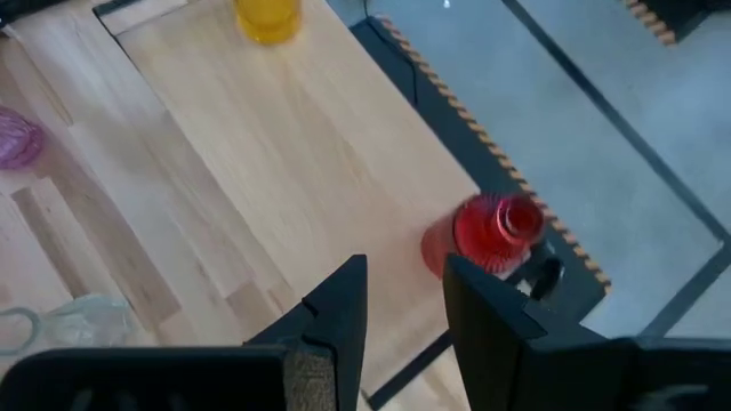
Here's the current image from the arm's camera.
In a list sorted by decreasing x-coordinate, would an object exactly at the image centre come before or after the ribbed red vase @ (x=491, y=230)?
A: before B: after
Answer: B
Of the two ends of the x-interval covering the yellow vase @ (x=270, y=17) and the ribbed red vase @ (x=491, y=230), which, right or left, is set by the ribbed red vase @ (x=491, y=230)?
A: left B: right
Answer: B
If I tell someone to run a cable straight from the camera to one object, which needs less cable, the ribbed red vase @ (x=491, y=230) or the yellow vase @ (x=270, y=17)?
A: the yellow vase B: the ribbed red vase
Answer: B
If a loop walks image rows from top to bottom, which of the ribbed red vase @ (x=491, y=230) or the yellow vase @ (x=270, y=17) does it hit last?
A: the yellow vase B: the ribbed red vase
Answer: B
